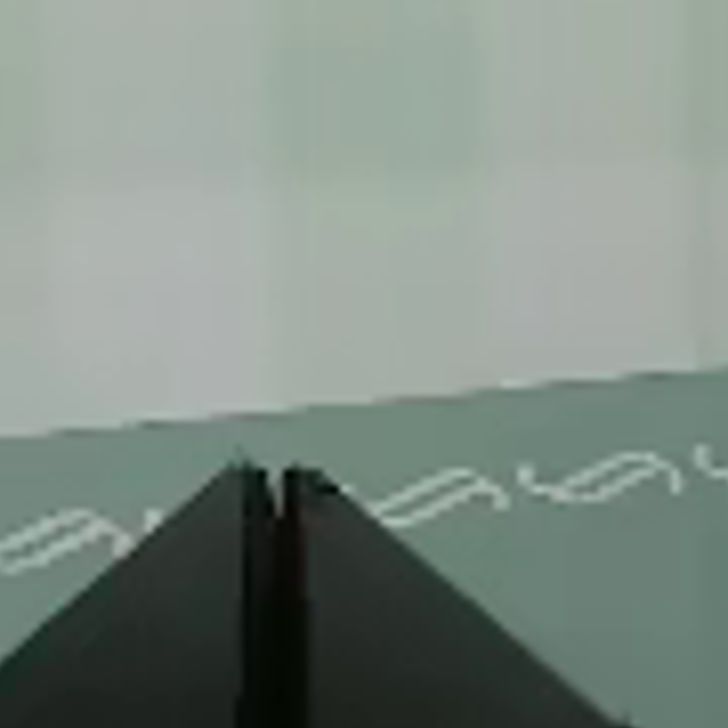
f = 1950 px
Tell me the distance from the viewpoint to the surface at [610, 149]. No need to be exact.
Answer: 14 inches
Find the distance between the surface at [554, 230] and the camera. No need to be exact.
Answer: 14 inches
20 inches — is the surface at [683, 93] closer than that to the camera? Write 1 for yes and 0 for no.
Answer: 1
